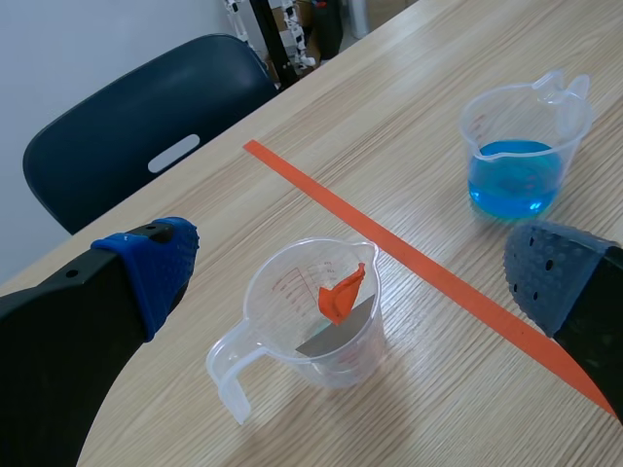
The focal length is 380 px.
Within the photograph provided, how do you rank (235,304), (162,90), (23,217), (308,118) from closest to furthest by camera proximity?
(235,304)
(308,118)
(162,90)
(23,217)

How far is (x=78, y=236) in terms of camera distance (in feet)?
1.678

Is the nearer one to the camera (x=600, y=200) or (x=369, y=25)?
(x=600, y=200)

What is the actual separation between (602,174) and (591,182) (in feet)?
0.046

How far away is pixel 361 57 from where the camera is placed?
2.000 ft

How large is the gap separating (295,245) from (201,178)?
290mm

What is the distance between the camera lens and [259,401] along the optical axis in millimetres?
303

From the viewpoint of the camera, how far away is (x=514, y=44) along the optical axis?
52.2cm

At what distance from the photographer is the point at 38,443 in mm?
65

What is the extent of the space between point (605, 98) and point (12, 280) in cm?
74.1

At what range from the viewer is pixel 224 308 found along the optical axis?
1.213 ft

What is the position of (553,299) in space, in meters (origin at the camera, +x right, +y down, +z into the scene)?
(0.058, 0.014, 0.092)

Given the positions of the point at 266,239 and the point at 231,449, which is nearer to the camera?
the point at 231,449

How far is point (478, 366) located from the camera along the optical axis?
27.6 cm

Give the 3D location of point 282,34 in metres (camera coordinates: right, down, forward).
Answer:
(-0.164, -1.057, 1.949)

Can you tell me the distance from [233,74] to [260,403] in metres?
0.576

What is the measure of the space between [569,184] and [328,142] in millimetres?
271

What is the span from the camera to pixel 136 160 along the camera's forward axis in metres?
0.668

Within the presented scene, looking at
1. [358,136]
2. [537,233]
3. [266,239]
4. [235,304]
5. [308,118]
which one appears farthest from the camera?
[308,118]

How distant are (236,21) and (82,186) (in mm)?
1369

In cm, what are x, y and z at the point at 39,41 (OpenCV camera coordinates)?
(-74.5, -53.9, 102.5)

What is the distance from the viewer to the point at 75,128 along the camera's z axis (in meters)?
0.605

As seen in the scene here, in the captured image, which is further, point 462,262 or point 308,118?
point 308,118
